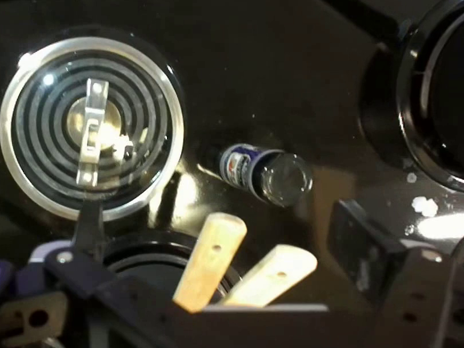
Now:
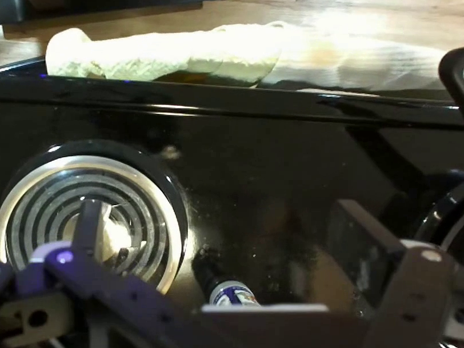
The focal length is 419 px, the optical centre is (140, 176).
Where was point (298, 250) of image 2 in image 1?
[294, 102]
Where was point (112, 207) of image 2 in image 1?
[109, 86]
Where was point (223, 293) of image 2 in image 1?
[232, 152]
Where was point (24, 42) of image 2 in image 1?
out of view
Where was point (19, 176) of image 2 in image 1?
[12, 75]
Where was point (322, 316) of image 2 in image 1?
on the gripper
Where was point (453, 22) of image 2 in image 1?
out of view
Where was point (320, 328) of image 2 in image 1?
on the gripper
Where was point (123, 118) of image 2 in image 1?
out of view
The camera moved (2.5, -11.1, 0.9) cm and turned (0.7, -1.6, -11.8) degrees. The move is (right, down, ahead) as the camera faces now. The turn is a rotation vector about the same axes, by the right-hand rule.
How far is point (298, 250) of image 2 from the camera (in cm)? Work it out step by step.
In image 1: (294, 102)
Lens distortion: small
Corrected for the turn = (294, 102) rotated by (-0.7, 1.6, 11.8) degrees = (319, 141)
Parallax in y = 141 - 250 = -109 px
Pixels from centre = 141 - 176 = -35 px
Depth = (focal length × move down - pixels from centre × move ahead) / parallax = (419 × (-11.1) - (-35) × 0.9) / (-109) = (-4650.9 - (-31.5)) / (-109) = -4619.4 / (-109) = 42.4 cm
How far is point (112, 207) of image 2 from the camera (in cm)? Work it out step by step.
In image 1: (109, 86)
Lens distortion: small
Corrected for the turn = (109, 86) rotated by (-0.7, 1.6, 11.8) degrees = (139, 88)
Parallax in y = 88 - 207 = -119 px
Pixels from centre = 88 - 176 = -88 px
Depth = (focal length × move down - pixels from centre × move ahead) / parallax = (419 × (-11.1) - (-88) × 0.9) / (-119) = (-4650.9 - (-79.2)) / (-119) = -4571.7 / (-119) = 38.4 cm
